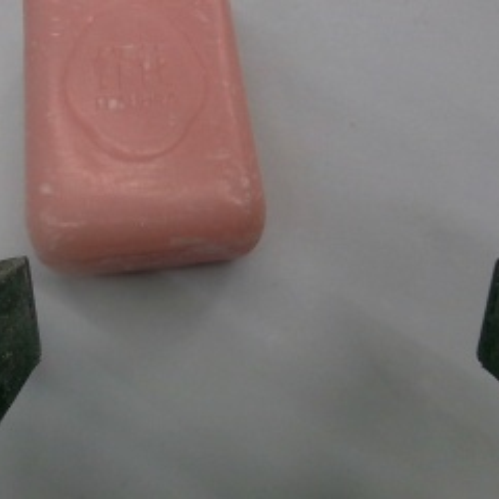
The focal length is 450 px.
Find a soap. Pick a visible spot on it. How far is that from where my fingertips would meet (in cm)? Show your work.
Where the fingertips would meet: at (257, 275), depth ≈ 11.2 cm
Soap: at (140, 125), depth ≈ 9.5 cm
Forward = object depth - fingertip depth = 9.5 - 11.2 = -1.7 cm
Right of the fingertips ≈ -2.6 cm
Down from the fingertips ≈ -3.3 cm
Distance = √(forward² + right² + down²) = √((-1.7)² + (-2.6)² + (-3.3)²) = 4.5 cm
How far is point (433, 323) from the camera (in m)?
0.12
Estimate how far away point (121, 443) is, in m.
0.10
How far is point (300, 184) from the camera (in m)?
0.12
